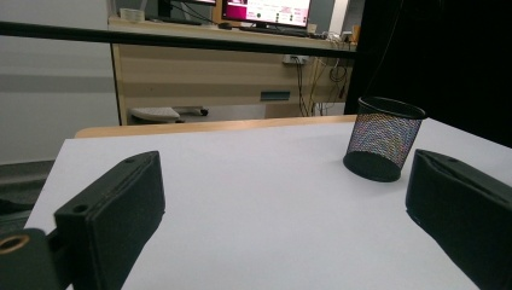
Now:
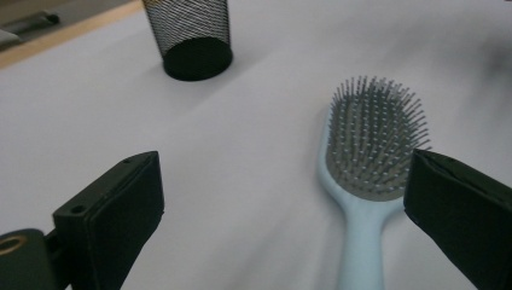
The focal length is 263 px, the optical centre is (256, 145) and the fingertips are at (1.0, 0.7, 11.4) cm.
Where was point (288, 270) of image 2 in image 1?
out of view
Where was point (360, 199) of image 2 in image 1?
out of view
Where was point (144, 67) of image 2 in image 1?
[323, 157]
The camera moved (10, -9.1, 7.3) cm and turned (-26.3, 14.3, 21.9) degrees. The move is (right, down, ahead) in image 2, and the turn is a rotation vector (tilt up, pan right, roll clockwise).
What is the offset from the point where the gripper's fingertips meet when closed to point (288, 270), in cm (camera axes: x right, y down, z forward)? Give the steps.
Same point in image 1: out of view, so can't triangulate
Depth ~ 16.1 cm
Right of the camera = (x - centre x) * depth / focal length = (288 - 256) * 16.1 / 263 = 2.0 cm
Down from the camera = (y - centre y) * depth / focal length = (270 - 145) * 16.1 / 263 = 7.7 cm
Offset = (right, down, depth) - fingertips = (2.0, 7.7, 16.1) - (1.0, 0.7, 11.4) = (1.0, 7.0, 4.7) cm
Would the fingertips close on that exact spot? no
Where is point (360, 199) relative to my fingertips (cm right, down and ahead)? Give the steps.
Same point in image 1: out of view, so can't triangulate
Depth ~ 17.3 cm
Right of the camera = (x - centre x) * depth / focal length = (360 - 256) * 17.3 / 263 = 6.8 cm
Down from the camera = (y - centre y) * depth / focal length = (199 - 145) * 17.3 / 263 = 3.6 cm
Offset = (right, down, depth) - fingertips = (6.8, 3.6, 17.3) - (1.0, 0.7, 11.4) = (5.8, 2.9, 5.9) cm
Would the fingertips close on that exact spot? no
